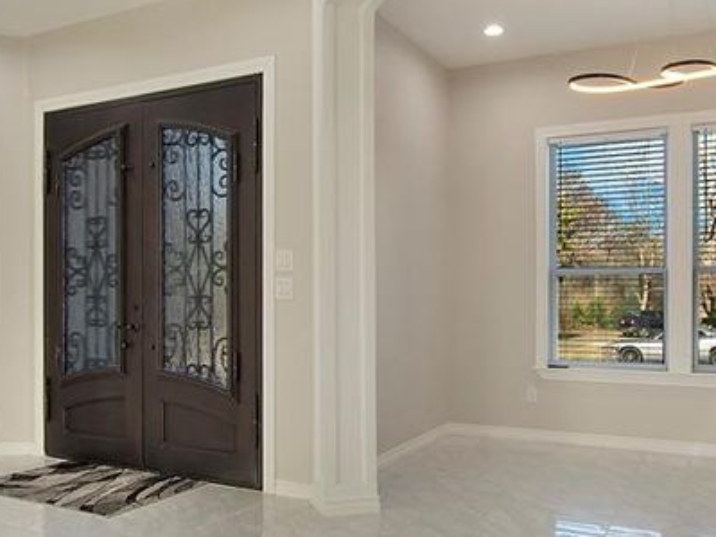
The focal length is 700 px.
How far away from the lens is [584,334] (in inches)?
222

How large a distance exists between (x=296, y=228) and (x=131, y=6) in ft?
6.35

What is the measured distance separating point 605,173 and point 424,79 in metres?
1.60

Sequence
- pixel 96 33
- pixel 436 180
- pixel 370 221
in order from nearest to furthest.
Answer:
pixel 370 221
pixel 96 33
pixel 436 180

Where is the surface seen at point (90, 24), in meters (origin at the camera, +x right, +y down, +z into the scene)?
(-1.83, -1.67, 4.81)

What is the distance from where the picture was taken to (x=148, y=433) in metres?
4.52

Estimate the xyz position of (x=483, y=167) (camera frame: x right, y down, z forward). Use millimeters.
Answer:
(1036, -829, 5887)

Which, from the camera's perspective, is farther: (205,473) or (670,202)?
(670,202)

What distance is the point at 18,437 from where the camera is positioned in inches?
196

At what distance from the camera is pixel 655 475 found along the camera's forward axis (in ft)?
15.0

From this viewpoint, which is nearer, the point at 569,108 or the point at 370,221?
the point at 370,221

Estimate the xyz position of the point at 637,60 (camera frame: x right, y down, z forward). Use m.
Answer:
(2.12, -1.58, 5.45)

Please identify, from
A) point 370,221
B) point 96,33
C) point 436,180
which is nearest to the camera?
point 370,221

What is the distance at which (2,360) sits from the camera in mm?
4987

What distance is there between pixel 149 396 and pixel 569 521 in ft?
8.66

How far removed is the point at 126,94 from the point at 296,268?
174cm

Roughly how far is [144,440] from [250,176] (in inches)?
73.3

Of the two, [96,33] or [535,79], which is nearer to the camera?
[96,33]

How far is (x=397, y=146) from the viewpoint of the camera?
504 cm

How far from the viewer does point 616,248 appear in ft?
18.2

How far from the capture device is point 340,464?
3.80 m

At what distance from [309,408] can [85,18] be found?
3.05 metres

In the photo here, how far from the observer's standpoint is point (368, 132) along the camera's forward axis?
3902 millimetres
